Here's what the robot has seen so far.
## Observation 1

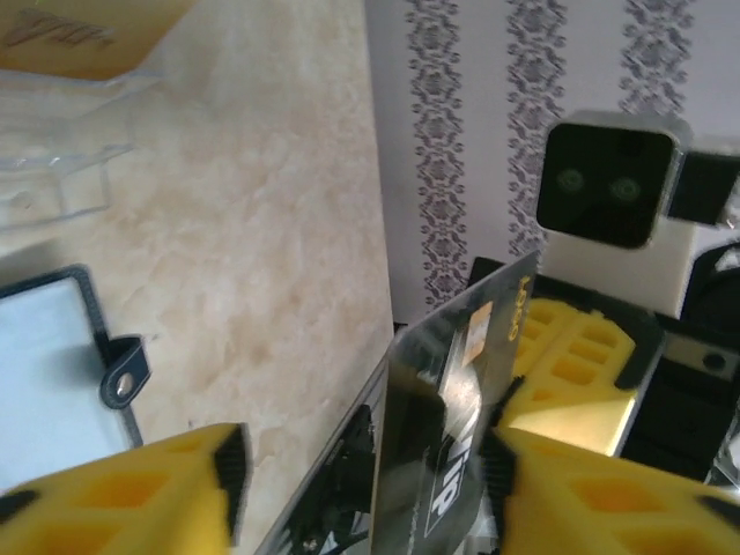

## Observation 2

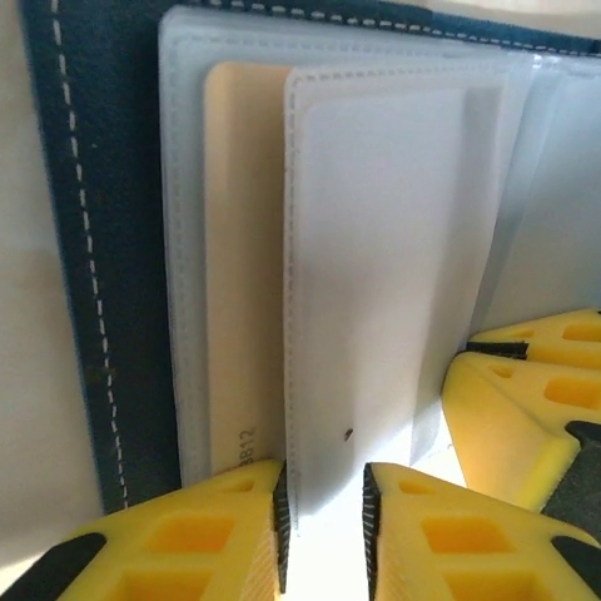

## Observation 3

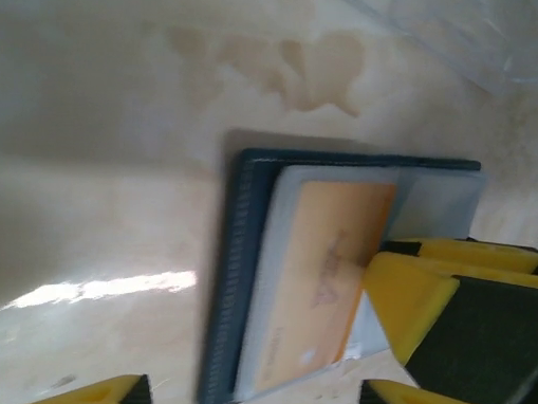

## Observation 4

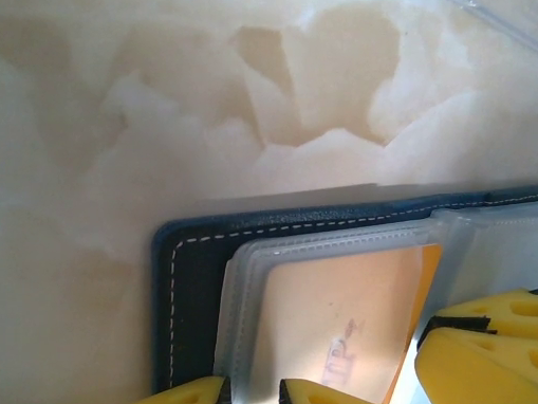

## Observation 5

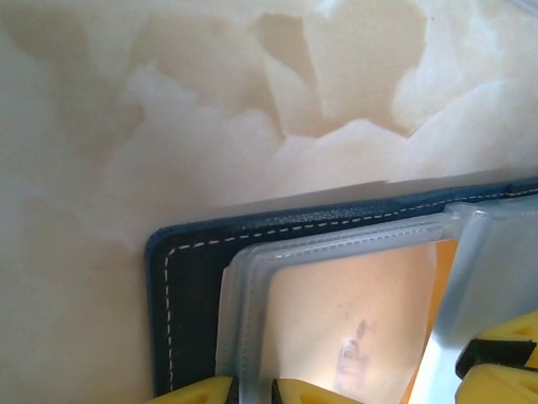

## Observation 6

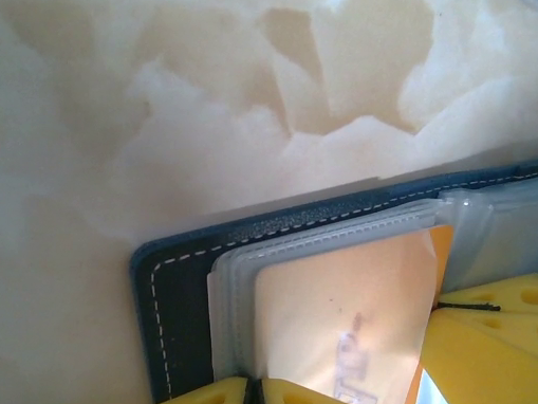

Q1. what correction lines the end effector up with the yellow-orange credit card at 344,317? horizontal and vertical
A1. 0.021 metres right; 0.014 metres up

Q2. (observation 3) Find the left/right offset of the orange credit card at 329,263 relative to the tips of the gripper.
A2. 0.028 metres right

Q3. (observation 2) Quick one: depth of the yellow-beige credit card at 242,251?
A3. 0.069 metres

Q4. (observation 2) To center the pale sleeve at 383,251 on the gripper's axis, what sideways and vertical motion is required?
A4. 0.009 metres right; 0.044 metres up

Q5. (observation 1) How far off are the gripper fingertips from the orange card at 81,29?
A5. 0.152 metres

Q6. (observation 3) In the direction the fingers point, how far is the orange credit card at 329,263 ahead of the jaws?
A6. 0.072 metres

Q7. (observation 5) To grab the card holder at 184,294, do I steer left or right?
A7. Left

